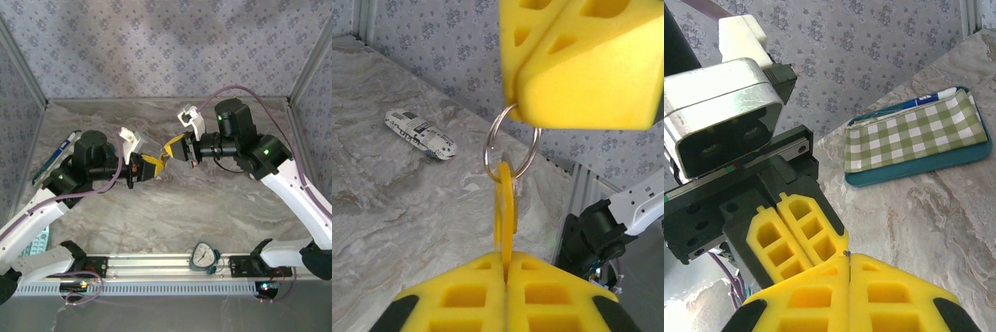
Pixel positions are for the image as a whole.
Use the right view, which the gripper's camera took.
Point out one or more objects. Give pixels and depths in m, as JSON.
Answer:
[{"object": "checked pouch", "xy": [918, 138], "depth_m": 0.585}, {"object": "pen", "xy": [928, 99], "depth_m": 0.628}]

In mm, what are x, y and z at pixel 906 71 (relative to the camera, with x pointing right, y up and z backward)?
(226, 281, -791)

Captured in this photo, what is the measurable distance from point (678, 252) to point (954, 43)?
89.0 centimetres

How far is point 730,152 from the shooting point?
121 millimetres

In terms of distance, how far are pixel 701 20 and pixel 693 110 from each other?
0.57 m

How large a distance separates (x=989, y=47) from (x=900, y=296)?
78.7 centimetres

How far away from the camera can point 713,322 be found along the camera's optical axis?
22.05 inches

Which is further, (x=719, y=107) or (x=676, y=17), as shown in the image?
(x=676, y=17)

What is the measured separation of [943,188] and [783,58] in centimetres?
46.3

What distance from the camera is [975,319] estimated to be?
1.188ft

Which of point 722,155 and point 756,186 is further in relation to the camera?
point 756,186

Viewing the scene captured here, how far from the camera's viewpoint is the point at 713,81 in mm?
97

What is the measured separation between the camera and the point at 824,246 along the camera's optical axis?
0.14m

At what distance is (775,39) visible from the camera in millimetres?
613

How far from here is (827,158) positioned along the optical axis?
2.279 ft

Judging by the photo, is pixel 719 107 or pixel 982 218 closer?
pixel 719 107

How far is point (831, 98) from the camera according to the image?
756 mm

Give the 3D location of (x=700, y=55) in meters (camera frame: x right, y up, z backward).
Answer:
(-0.271, 0.232, -0.581)
